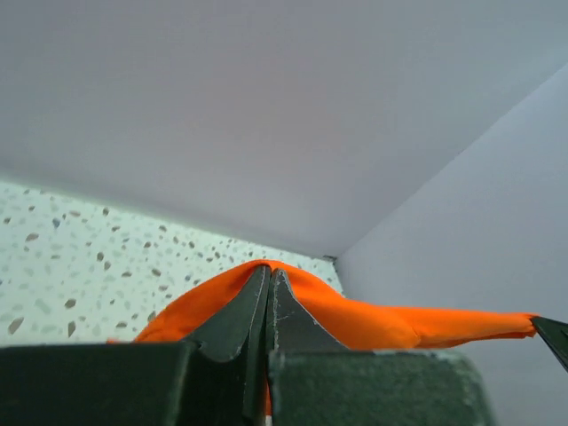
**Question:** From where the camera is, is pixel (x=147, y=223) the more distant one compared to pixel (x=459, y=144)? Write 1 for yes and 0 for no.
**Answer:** 0

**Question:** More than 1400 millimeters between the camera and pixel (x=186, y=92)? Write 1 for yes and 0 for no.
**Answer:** 0

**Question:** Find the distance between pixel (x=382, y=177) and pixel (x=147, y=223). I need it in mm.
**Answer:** Roughly 619 millimeters.

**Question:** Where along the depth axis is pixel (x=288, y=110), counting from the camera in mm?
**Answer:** Close to 720 millimeters.

